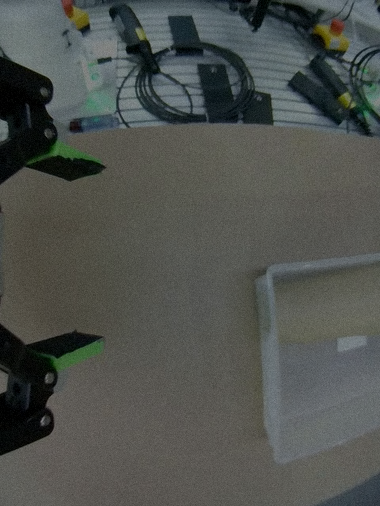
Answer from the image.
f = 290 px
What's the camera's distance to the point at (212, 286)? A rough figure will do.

32 centimeters, roughly.

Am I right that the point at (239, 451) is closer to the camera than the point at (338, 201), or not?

yes

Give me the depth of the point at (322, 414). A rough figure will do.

Its depth is about 31 centimeters.

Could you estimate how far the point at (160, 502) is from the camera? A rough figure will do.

It's 28 centimeters away.

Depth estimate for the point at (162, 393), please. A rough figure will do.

Maybe 30 centimeters.

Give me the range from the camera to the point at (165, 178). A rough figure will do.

The point at (165, 178) sits about 33 centimeters away.

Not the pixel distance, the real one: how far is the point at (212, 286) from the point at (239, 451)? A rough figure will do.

I get 22 centimeters.

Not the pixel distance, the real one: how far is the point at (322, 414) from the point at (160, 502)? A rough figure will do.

Somewhere around 25 centimeters.

